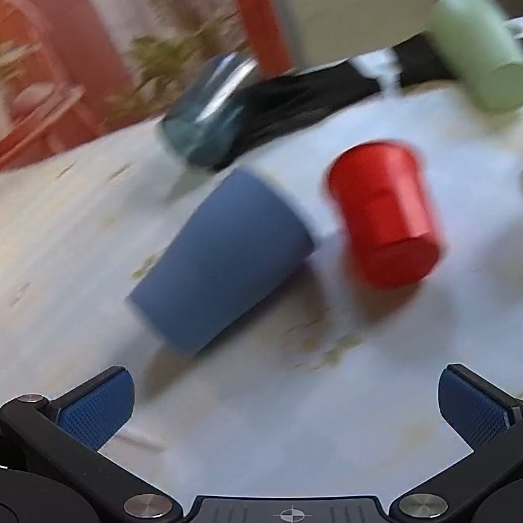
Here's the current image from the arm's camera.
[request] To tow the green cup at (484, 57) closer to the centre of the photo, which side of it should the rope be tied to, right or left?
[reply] left
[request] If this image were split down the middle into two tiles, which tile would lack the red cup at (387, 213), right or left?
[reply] left
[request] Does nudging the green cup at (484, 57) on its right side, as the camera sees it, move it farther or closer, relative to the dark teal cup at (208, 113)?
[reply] closer
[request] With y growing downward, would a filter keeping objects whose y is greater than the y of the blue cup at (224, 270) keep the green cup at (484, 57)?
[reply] no
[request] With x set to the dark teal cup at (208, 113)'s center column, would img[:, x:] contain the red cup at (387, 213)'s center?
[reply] yes
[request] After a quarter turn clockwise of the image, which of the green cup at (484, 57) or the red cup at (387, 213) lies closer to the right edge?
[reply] the green cup
